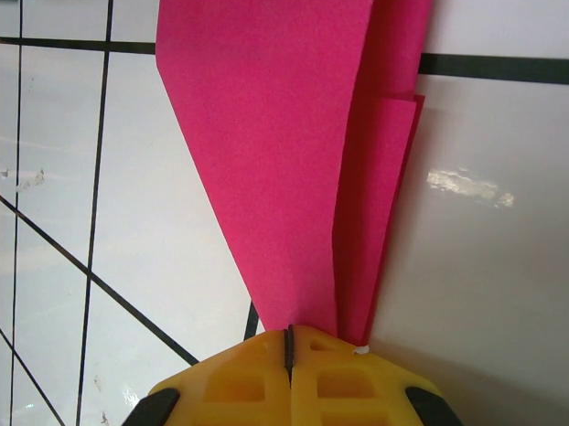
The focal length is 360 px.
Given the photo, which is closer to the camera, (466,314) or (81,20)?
(466,314)

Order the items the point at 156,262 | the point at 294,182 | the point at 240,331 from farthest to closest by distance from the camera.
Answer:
the point at 156,262 → the point at 240,331 → the point at 294,182

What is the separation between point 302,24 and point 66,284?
17.5 centimetres

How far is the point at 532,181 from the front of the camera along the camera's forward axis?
62mm

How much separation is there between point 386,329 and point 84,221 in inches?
5.76

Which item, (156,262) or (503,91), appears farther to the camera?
(156,262)

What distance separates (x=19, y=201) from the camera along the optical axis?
219 mm

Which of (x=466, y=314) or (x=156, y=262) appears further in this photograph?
(x=156, y=262)

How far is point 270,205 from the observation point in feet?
0.301

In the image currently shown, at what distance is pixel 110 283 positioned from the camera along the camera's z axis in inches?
6.11

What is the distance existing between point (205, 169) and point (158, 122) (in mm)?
35

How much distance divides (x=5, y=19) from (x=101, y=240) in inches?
6.35

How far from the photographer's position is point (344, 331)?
8.3 centimetres

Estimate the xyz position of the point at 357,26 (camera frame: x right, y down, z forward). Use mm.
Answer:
(15, -37, 72)

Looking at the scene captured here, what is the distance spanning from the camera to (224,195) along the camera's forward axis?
0.336ft

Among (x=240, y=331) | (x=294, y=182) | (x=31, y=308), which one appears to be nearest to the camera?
(x=294, y=182)

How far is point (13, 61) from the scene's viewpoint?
0.691ft

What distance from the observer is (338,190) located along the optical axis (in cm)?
7.9

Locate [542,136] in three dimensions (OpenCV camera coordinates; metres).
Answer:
(0.044, -0.013, 0.061)

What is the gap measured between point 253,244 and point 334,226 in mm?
25

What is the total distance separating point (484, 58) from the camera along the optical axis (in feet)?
0.215

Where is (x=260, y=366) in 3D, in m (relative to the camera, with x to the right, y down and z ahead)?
(-0.005, 0.030, 0.071)
